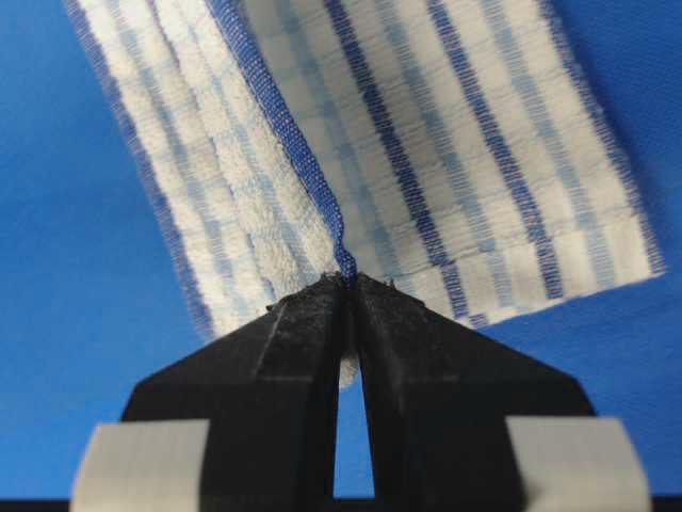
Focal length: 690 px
* **distance camera to pixel x=113, y=465 (meters):** 0.069
* **proximity winner pixel x=546, y=112 vs pixel x=136, y=410:** pixel x=136, y=410
* **pixel x=665, y=166 depth (meters):** 0.186
* **viewer distance to pixel x=432, y=126 (meters):** 0.191
* **camera depth of pixel x=634, y=28 (meters):** 0.182
